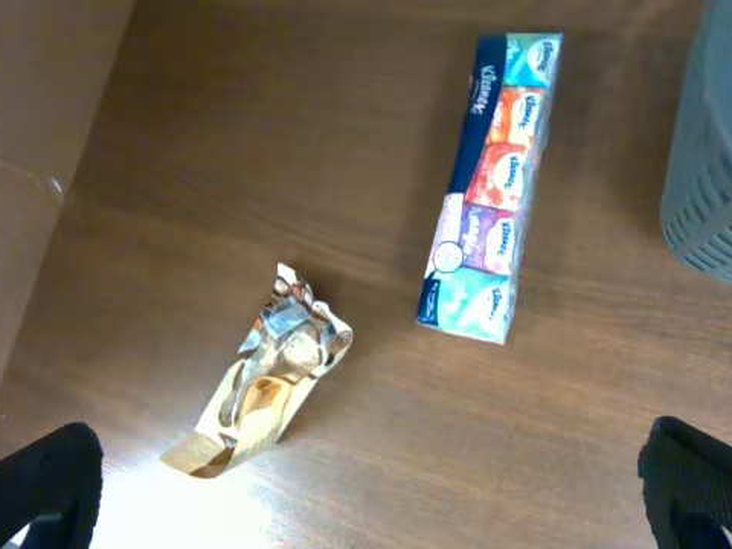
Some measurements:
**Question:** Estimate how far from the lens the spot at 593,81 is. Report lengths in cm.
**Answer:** 46 cm

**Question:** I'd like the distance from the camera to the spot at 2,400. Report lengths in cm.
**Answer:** 60 cm

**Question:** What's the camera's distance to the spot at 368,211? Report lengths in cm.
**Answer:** 50 cm

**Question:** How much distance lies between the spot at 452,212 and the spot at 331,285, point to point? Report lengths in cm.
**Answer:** 15 cm

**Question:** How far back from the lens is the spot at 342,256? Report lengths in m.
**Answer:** 0.50 m

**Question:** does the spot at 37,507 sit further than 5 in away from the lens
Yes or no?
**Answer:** no

